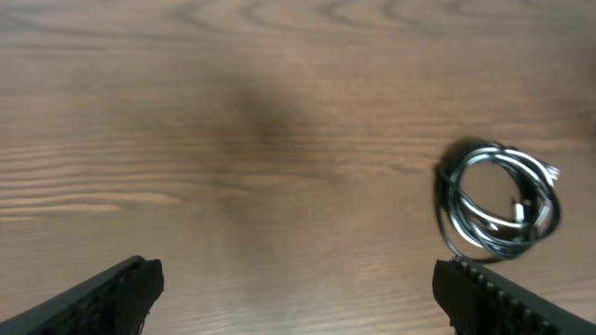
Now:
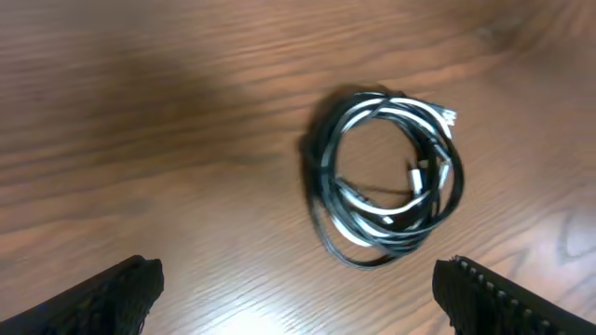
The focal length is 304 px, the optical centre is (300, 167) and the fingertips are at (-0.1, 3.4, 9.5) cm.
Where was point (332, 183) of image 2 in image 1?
[456, 192]
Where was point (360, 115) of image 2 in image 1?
[481, 157]
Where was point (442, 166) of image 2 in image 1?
[542, 205]
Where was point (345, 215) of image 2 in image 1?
[462, 218]
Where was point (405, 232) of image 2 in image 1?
[507, 241]
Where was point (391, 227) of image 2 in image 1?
[496, 235]
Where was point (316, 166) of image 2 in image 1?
[446, 179]
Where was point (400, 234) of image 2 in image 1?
[504, 241]
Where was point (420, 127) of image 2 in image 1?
[526, 174]
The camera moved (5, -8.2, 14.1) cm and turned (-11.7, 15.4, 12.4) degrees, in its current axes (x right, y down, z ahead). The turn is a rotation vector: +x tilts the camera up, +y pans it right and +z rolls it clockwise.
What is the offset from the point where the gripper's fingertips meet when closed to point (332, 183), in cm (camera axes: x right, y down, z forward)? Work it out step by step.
Same point in image 1: (456, 192)
Lens distortion: small
Without the rotation = (456, 192) rotated by (11.7, -15.4, -12.4) degrees = (360, 107)
Parallax in y = 107 - 183 = -76 px
Pixels from centre = 107 - 167 = -60 px
Depth = (focal length * move down - pixels from centre * move ahead) / parallax = (304 * (-8.2) - (-60) * 14.1) / (-76) = (-2492.8 - (-846)) / (-76) = -1646.8 / (-76) = 21.7 cm
Right of the camera = (x - centre x) * depth / focal length = (332 - 300) * 21.7 / 304 = 2.3 cm
Down from the camera = (y - centre y) * depth / focal length = (183 - 167) * 21.7 / 304 = 1.1 cm
Offset = (right, down, depth) - fingertips = (2.3, 1.1, 21.7) - (-0.1, 3.4, 9.5) = (2.4, -2.3, 12.2) cm
Would closing now pinch that exact spot? no
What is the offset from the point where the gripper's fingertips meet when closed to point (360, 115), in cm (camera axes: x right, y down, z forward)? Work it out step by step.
Same point in image 1: (481, 157)
Lens distortion: small
Without the rotation = (481, 157) rotated by (11.7, -15.4, -12.4) degrees = (376, 70)
Parallax in y = 70 - 115 = -45 px
Pixels from centre = 70 - 167 = -97 px
Depth = (focal length * move down - pixels from centre * move ahead) / parallax = (304 * (-8.2) - (-97) * 14.1) / (-45) = (-2492.8 - (-1367.7)) / (-45) = -1125.1 / (-45) = 25.0 cm
Right of the camera = (x - centre x) * depth / focal length = (360 - 300) * 25.0 / 304 = 4.9 cm
Down from the camera = (y - centre y) * depth / focal length = (115 - 167) * 25.0 / 304 = -4.3 cm
Offset = (right, down, depth) - fingertips = (4.9, -4.3, 25.0) - (-0.1, 3.4, 9.5) = (5.0, -7.7, 15.5) cm
Would closing now pinch that exact spot? no
